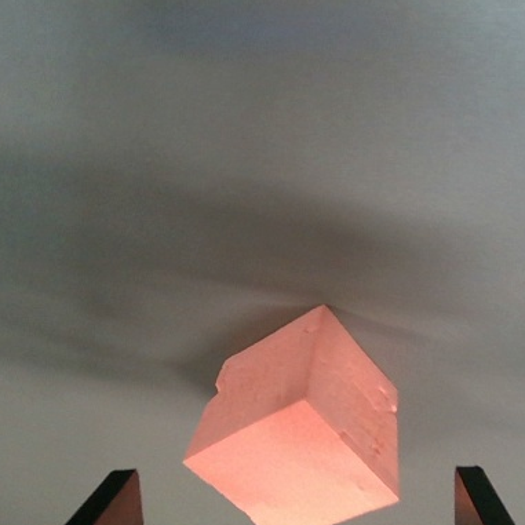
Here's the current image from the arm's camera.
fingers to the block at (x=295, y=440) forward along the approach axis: 2.7 centimetres
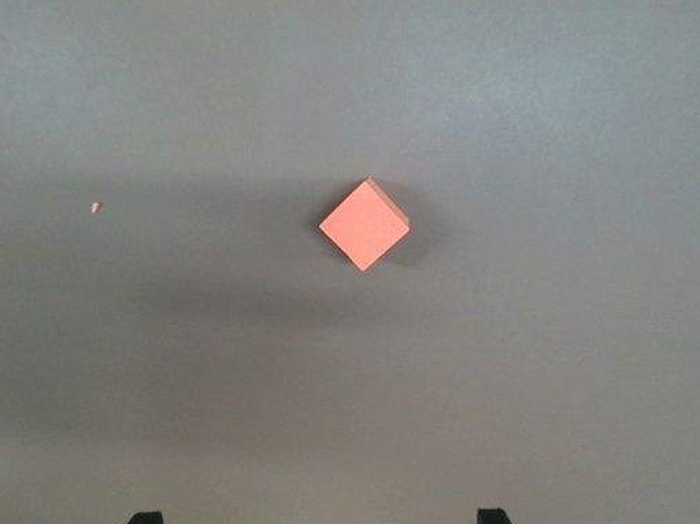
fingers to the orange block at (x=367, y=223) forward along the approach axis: 33.6 centimetres
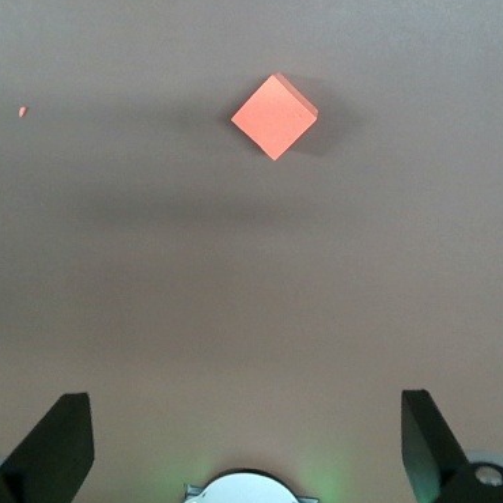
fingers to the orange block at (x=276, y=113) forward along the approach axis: 35.7 centimetres
